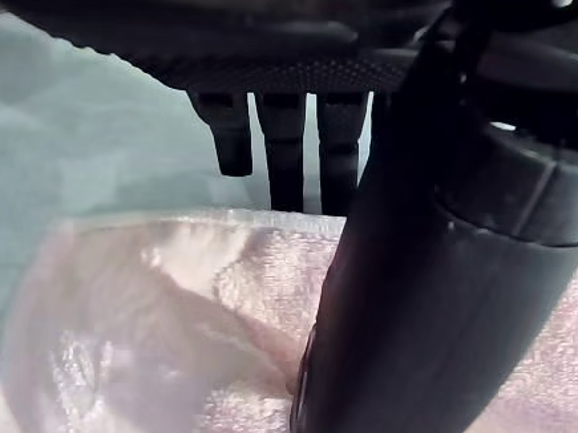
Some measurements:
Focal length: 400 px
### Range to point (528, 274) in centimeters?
4 cm

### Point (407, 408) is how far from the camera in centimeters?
6 cm

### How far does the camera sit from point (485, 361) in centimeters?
5 cm

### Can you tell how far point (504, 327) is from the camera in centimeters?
5 cm

